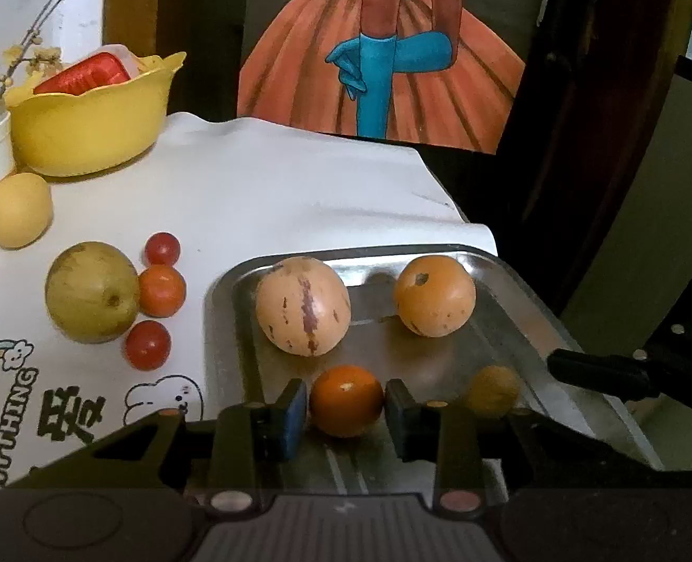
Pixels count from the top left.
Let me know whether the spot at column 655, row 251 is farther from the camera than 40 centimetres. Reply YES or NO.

YES

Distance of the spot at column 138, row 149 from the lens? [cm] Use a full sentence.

The depth of the spot at column 138, row 149 is 33.7 centimetres.

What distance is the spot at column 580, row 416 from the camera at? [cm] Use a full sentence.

The spot at column 580, row 416 appears at a camera distance of 18.4 centimetres.

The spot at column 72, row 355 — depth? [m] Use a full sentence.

The range from the camera to the spot at column 72, row 355 is 0.171 metres.

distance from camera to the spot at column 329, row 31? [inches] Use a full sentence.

In camera coordinates, the spot at column 329, row 31 has a depth of 24.1 inches.

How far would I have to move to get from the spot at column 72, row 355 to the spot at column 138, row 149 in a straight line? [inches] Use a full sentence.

A straight line from the spot at column 72, row 355 to the spot at column 138, row 149 would be 9.7 inches long.

